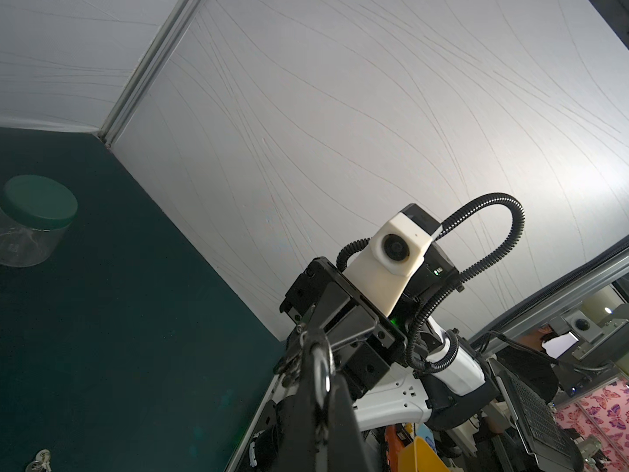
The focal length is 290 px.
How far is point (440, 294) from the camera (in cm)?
27.6
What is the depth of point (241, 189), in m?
0.765
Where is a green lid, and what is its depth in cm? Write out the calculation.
Pixel: (35, 201)
Edges: (27, 226), (49, 179)
Span in pixels = sqrt((49 - 27)^2 + (226 - 179)^2) = 52 px
Actual span ≈ 7.7 cm
Distance = focal length * actual span / span in pixels = 290 * 7.7 / 52 = 42.9 cm
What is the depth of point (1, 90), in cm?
53.7
